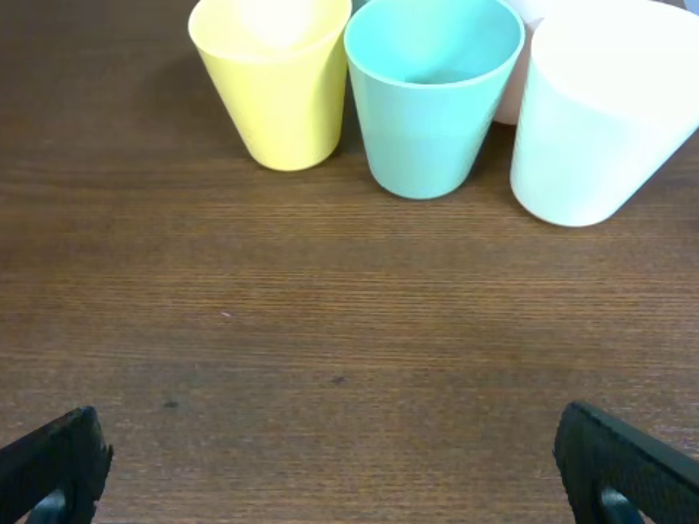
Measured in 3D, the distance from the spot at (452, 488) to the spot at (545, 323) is 86 mm.
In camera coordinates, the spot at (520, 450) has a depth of 194 mm.
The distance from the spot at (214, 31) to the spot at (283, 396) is 183 mm.
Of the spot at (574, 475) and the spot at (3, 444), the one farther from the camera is the spot at (3, 444).
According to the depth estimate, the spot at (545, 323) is 222 mm from the camera.
